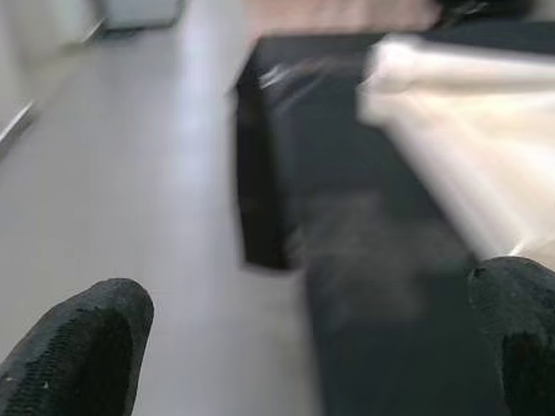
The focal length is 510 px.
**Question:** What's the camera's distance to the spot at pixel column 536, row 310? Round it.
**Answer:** 8 cm.

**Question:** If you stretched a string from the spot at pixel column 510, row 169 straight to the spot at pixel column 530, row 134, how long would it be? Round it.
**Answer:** 9 cm.

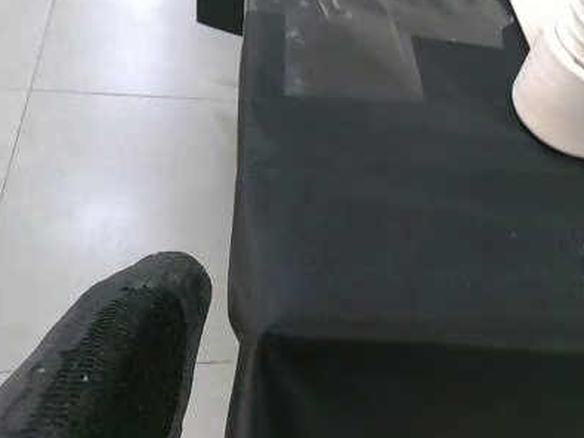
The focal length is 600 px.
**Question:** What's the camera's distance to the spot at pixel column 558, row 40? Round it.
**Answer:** 23 cm.

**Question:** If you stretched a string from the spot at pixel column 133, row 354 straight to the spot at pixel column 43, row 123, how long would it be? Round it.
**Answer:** 106 cm.

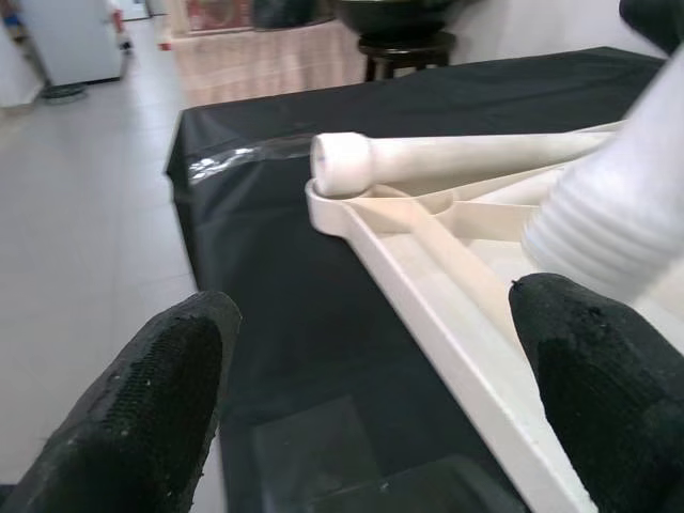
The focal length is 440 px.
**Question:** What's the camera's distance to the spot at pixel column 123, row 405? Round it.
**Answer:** 6 cm.

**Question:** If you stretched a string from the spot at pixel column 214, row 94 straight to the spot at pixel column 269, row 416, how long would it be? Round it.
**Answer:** 117 cm.

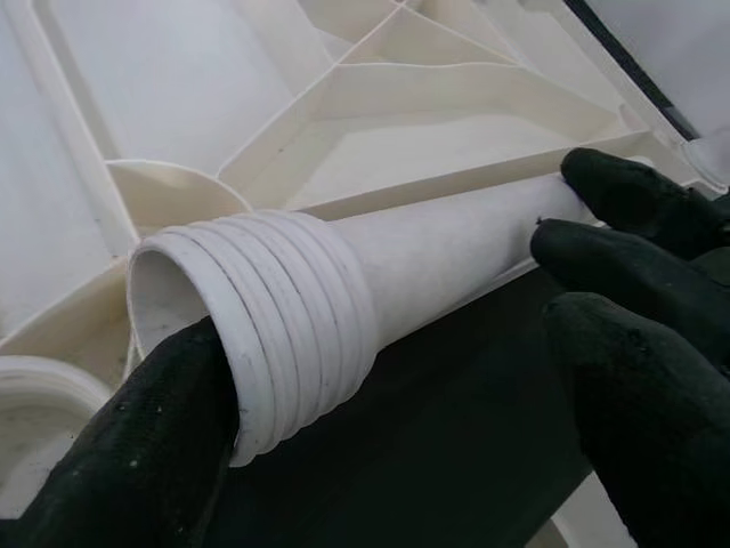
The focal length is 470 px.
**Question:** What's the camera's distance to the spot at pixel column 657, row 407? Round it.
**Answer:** 6 cm.

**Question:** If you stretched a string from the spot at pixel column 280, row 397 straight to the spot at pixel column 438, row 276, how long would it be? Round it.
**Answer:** 6 cm.

